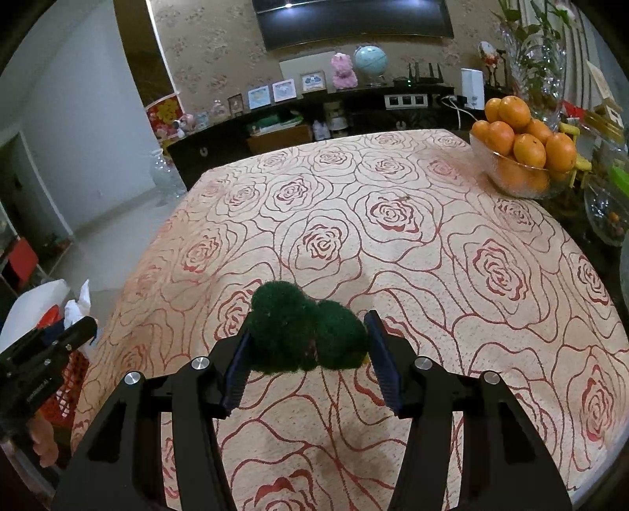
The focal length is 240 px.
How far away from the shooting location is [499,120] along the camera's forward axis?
0.715ft

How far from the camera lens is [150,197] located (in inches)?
75.91

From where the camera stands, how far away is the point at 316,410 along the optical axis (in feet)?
0.48

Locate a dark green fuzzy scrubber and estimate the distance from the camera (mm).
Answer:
(306, 334), 107 mm

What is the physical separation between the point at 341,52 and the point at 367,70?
0.36m

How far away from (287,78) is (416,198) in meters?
1.52

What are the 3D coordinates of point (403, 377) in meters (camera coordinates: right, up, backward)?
(0.031, -0.040, -0.071)

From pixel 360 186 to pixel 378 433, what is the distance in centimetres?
31.4

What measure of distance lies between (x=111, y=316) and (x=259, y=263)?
25.1 centimetres

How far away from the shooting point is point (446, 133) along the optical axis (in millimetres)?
451

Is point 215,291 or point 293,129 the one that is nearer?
point 215,291

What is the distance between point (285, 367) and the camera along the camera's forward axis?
0.350 feet

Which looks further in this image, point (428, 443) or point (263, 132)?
point (263, 132)

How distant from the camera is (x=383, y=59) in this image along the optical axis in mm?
940

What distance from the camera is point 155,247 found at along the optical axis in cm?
36.0

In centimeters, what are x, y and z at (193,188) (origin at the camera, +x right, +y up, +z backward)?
(-28.8, 17.2, -51.9)

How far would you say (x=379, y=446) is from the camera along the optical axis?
117mm

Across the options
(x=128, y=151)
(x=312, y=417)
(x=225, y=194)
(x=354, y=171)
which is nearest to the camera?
(x=312, y=417)
